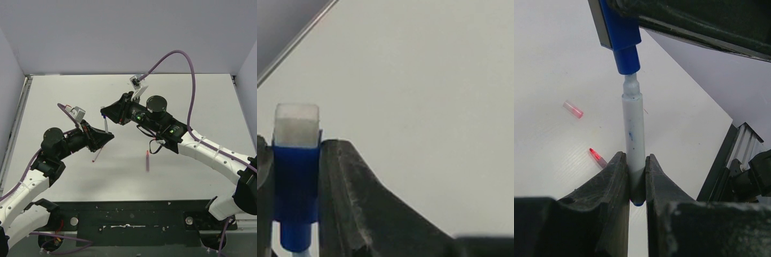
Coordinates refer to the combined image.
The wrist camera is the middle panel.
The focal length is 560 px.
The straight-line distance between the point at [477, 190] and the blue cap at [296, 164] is 347 mm.
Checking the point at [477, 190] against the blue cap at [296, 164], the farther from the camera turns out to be the point at [477, 190].
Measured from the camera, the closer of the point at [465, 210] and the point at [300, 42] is the point at [465, 210].
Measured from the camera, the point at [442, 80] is 538 mm away.
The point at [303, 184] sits 141 mm from the camera.
